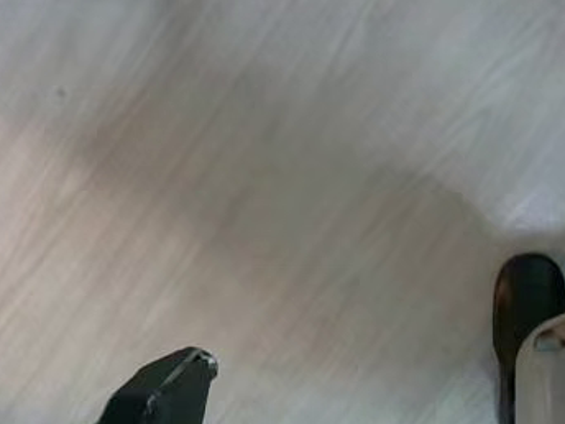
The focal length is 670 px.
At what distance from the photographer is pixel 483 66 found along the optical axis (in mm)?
600

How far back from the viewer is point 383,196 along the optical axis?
62.0cm

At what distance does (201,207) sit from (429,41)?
26.3 centimetres

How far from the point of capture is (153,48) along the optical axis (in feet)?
2.18

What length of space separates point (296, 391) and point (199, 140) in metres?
0.26

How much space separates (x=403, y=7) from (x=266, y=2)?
0.13m

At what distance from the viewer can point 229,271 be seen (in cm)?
64.9

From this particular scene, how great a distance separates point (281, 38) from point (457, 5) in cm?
16.3

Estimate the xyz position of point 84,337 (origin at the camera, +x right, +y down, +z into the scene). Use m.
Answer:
(-0.194, 0.125, 0.678)

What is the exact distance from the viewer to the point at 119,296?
671 mm

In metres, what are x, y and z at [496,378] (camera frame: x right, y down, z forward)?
(0.201, 0.156, 0.601)

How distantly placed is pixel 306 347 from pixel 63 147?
0.30m

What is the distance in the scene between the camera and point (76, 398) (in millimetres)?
681

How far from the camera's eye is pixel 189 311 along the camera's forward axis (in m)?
0.66

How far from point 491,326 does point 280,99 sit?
29.0 centimetres

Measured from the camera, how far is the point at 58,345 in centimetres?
68.4

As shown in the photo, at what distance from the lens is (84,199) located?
2.221ft

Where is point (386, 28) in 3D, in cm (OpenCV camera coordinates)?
(9.6, -16.7, 61.9)
